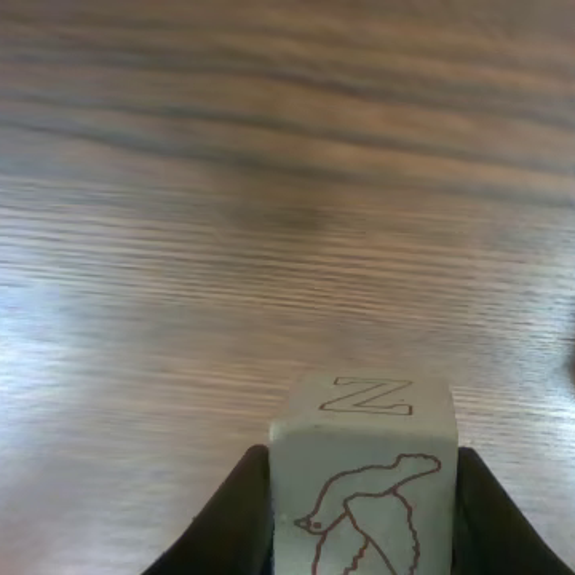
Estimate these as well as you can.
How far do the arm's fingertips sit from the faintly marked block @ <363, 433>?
17 millimeters.
